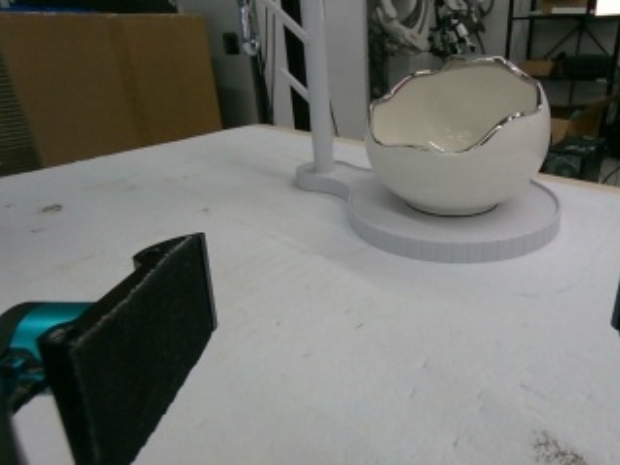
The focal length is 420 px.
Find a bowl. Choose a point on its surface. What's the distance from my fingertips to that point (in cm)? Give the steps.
Where the fingertips would meet: at (400, 256), depth ≈ 11.2 cm
Bowl: at (458, 130), depth ≈ 35.4 cm
Forward = object depth - fingertip depth = 35.4 - 11.2 = 24.2 cm
Right of the fingertips ≈ 6.7 cm
Down from the fingertips ≈ -9.2 cm
Distance = √(forward² + right² + down²) = √(24.2² + 6.7² + (-9.2)²) = 26.7 cm
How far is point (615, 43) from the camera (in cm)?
255.2
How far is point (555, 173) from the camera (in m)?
1.699
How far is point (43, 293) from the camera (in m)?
0.262
